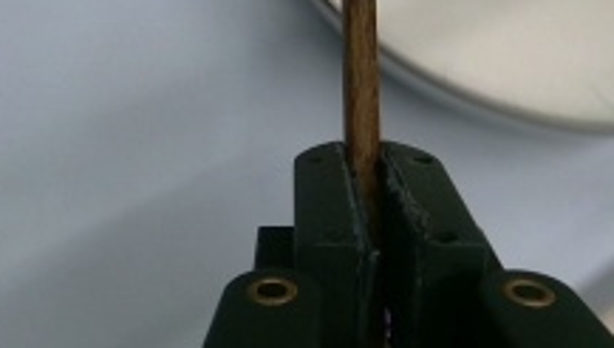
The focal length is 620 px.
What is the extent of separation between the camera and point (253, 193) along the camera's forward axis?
0.553 ft

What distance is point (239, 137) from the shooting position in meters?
0.174

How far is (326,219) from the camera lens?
7.8 cm

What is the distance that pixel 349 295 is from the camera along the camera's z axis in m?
0.074

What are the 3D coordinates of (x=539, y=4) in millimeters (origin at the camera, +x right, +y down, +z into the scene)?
(75, -55, 196)

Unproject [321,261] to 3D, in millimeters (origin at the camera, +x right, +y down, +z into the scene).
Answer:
(2, 10, 73)

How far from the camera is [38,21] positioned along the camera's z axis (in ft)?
0.598

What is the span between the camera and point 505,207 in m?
0.175

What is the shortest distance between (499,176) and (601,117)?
0.032 meters

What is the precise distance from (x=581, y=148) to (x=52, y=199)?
0.153m

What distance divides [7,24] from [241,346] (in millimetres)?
159

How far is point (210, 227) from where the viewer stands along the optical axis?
164mm

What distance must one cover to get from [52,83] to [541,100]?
141 millimetres

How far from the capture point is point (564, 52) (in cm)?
18.9

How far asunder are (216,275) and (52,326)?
4.1cm

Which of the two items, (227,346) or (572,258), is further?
(572,258)

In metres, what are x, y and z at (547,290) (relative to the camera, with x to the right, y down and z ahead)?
(0.027, 0.013, 0.070)

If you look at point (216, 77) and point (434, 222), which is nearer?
point (434, 222)

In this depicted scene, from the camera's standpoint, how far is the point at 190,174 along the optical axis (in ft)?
0.554

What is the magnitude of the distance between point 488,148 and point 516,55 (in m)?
0.031

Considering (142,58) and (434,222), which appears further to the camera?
(142,58)
